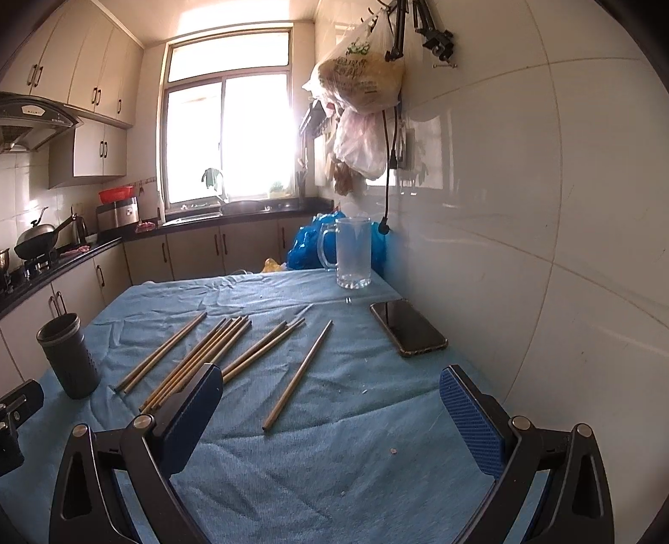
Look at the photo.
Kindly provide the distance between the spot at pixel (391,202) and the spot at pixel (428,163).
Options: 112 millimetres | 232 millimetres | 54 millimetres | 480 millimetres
232 millimetres
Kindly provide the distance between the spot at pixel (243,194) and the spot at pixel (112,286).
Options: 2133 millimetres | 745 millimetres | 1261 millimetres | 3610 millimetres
1261 millimetres
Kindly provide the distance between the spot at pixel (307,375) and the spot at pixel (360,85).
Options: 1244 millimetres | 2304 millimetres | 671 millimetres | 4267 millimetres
671 millimetres
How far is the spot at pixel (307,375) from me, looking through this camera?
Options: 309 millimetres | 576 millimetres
309 millimetres
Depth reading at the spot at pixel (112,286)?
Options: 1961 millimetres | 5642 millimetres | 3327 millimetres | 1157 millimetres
1157 millimetres
